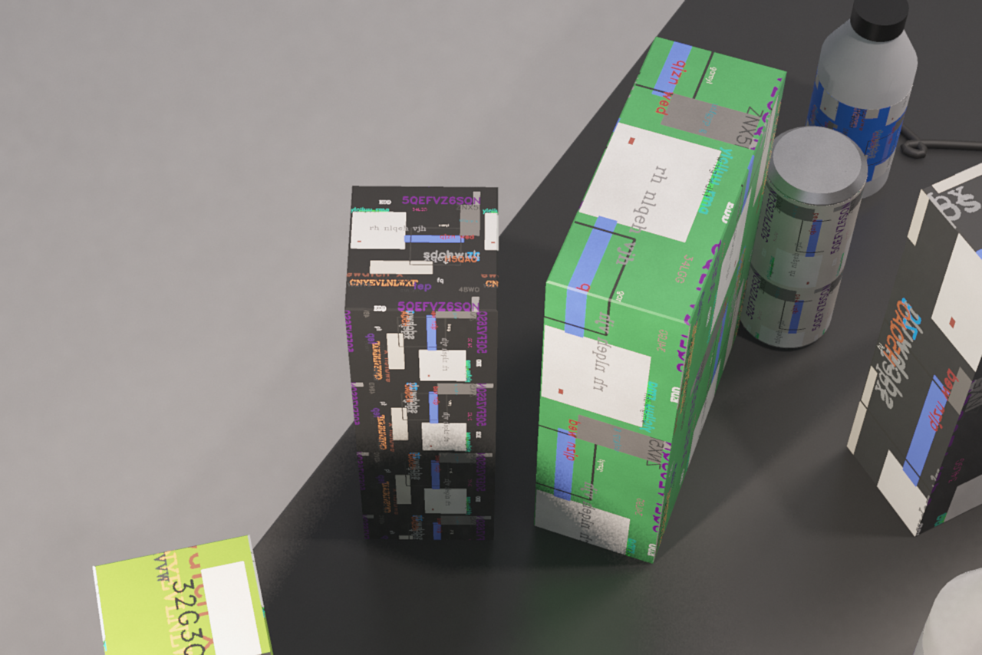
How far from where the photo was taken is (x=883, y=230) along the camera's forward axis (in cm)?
114.7

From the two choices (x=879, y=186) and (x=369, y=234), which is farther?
(x=879, y=186)

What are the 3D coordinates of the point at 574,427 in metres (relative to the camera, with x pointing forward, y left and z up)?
(0.940, -0.040, -0.048)

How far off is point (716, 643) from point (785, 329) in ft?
0.62

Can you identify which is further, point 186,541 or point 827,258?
point 186,541

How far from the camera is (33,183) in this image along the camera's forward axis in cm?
203.9

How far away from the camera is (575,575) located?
1011mm

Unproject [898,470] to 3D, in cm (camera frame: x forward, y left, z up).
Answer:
(101.3, -21.1, -7.4)

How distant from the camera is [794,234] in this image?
1.01m

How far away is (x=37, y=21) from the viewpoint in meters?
2.18

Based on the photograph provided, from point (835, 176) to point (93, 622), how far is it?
97.5 cm

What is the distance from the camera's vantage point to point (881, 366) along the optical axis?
98.6 cm

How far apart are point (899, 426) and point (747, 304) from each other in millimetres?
128

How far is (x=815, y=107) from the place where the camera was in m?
1.12

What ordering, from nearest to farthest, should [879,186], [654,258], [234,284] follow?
[654,258] → [879,186] → [234,284]

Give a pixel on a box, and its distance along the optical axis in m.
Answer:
(650, 295), 0.852 m

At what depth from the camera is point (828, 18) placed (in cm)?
124.8

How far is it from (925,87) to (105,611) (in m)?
0.67
